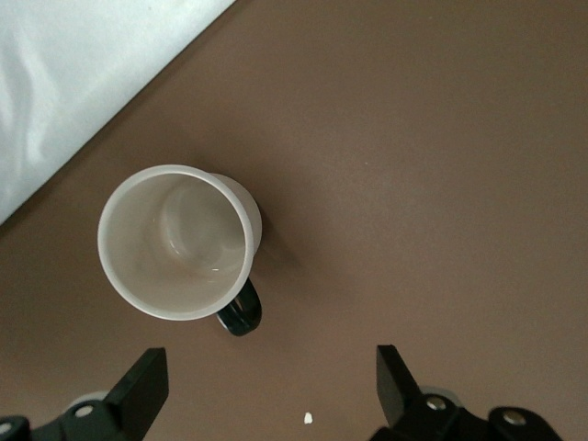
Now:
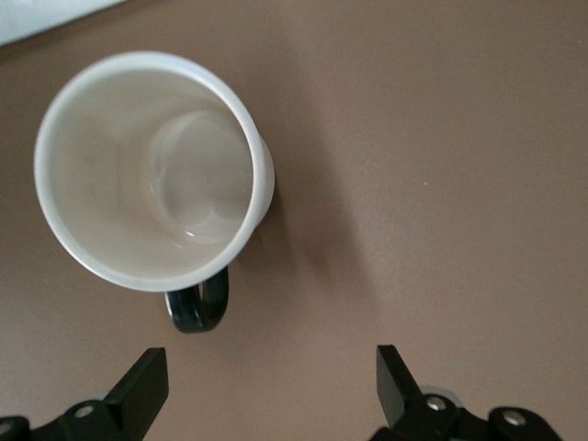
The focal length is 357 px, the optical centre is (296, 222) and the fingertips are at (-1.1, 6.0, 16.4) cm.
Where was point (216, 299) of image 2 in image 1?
[252, 306]
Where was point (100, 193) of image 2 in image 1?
[144, 266]
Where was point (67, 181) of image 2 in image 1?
[123, 267]
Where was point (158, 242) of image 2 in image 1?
[196, 283]
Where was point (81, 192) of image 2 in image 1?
[133, 271]
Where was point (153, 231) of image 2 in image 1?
[189, 277]
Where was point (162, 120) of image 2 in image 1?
[162, 200]
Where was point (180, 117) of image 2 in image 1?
[174, 191]
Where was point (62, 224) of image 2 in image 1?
[132, 296]
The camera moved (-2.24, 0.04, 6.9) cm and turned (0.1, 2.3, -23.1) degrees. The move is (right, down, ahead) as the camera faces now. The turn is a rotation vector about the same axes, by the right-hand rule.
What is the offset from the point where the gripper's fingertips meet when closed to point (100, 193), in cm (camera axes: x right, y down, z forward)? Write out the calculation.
In image 1: (144, 266)
Lens distortion: small
Without the rotation = (144, 266) rotated by (-0.1, -2.3, 23.1) degrees = (122, 200)
Shift in x = 122 - 100 = 22 px
Pixels from centre = 122 - 296 = -174 px
Depth = (focal length × move right - pixels from centre × move ahead) / shift = (357 × (-2.24) - (-174) × 6.9) / 22 = (-799.68 - (-1200.6)) / 22 = 400.92 / 22 = 18.2 cm
Right of the camera = (x - centre x) × depth / focal length = (100 - 296) × 18.2 / 357 = -10.0 cm
Down from the camera = (y - centre y) × depth / focal length = (193 - 222) × 18.2 / 357 = -1.5 cm
From the fingertips = (right, down, depth) - fingertips = (-10.0, -1.5, 18.2) - (-1.1, 6.0, 16.4) = (-8.9, -7.5, 1.8) cm
Between the fingers? no
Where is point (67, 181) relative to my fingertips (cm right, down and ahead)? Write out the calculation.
In image 1: (123, 267)
Lens distortion: small
Without the rotation = (123, 267) rotated by (-0.1, -2.3, 23.1) degrees = (101, 193)
Shift in x = 101 - 67 = 34 px
Pixels from centre = 101 - 296 = -195 px
Depth = (focal length × move right - pixels from centre × move ahead) / shift = (357 × (-2.24) - (-195) × 6.9) / 34 = (-799.68 - (-1345.5)) / 34 = 545.82 / 34 = 16.1 cm
Right of the camera = (x - centre x) × depth / focal length = (67 - 296) × 16.1 / 357 = -10.3 cm
Down from the camera = (y - centre y) × depth / focal length = (181 - 222) × 16.1 / 357 = -1.8 cm
From the fingertips = (right, down, depth) - fingertips = (-10.3, -1.8, 16.1) - (-1.1, 6.0, 16.4) = (-9.2, -7.8, -0.3) cm
Between the fingers? no
